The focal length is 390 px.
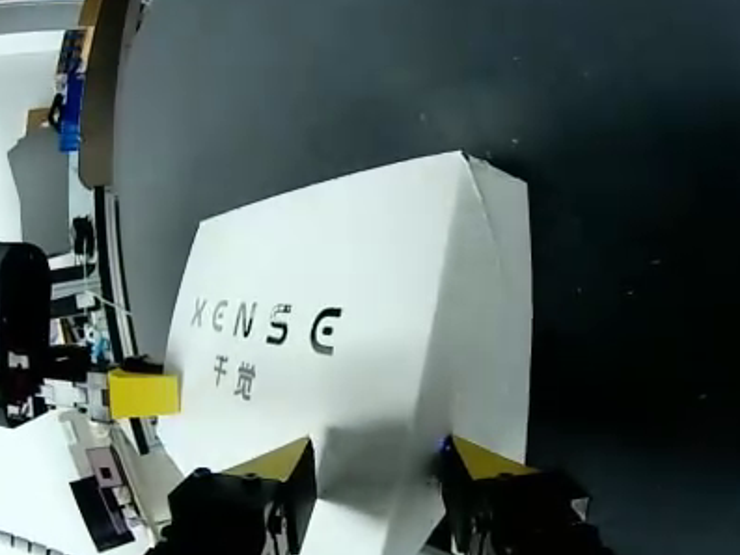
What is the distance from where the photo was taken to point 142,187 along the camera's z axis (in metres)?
0.494

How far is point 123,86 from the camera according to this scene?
2.073 feet

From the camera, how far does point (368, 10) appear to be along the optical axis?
0.576 ft

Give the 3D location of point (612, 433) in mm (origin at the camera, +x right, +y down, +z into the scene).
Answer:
(88, 55, 115)

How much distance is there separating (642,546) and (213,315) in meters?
0.237

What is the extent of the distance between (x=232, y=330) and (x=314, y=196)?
0.253 ft

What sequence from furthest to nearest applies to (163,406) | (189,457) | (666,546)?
(163,406), (189,457), (666,546)

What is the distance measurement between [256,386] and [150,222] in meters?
0.421

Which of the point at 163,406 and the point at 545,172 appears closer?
the point at 545,172

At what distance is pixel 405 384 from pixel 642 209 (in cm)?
9.5

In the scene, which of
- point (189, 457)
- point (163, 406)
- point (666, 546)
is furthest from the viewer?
point (163, 406)

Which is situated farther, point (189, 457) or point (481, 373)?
point (189, 457)

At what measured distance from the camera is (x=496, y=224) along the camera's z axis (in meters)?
0.121

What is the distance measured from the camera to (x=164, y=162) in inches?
16.24

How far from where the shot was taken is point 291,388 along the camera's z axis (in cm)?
14.0

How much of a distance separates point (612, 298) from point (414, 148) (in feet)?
0.338

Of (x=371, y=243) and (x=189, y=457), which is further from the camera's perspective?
(x=189, y=457)

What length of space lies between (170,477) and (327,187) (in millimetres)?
3778

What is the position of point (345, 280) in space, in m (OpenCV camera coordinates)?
(-0.008, 0.001, 0.134)

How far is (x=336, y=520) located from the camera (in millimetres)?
111

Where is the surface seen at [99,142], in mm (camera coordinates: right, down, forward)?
(-1225, -634, 1402)

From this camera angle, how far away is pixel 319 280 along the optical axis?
0.143 meters

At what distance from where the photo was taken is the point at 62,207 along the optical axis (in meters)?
2.235
